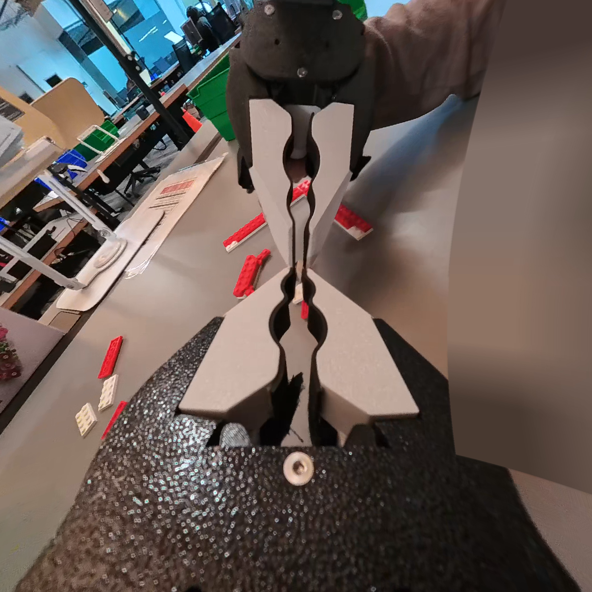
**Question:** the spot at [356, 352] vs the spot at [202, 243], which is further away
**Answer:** The spot at [202, 243]

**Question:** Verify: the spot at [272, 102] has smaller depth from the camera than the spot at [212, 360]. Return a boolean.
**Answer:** False

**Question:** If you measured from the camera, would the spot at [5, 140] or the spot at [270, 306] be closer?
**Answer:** The spot at [270, 306]

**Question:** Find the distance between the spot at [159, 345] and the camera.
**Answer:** 0.262 meters

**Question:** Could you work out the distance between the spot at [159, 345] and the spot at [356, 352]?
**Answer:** 0.246 meters

